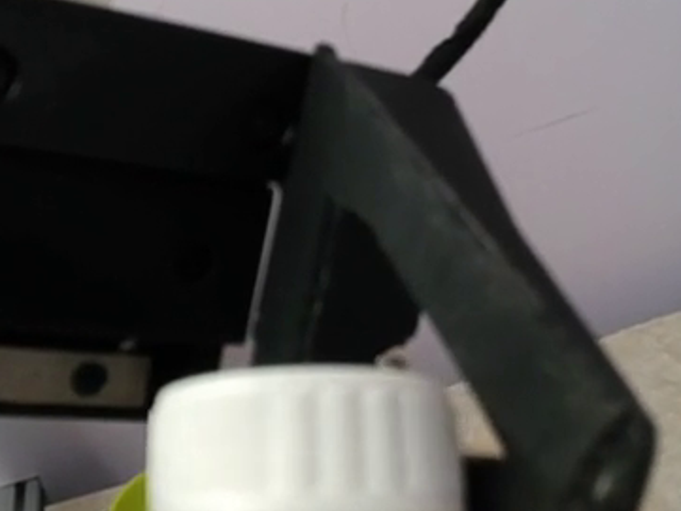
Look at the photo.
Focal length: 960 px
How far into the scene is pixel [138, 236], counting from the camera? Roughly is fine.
13cm.

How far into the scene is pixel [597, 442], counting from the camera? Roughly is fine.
8cm.

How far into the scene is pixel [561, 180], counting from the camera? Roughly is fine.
79cm.

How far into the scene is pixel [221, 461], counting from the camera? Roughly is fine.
8cm.

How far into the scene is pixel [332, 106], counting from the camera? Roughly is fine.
12cm.

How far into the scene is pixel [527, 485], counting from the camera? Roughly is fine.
9cm.

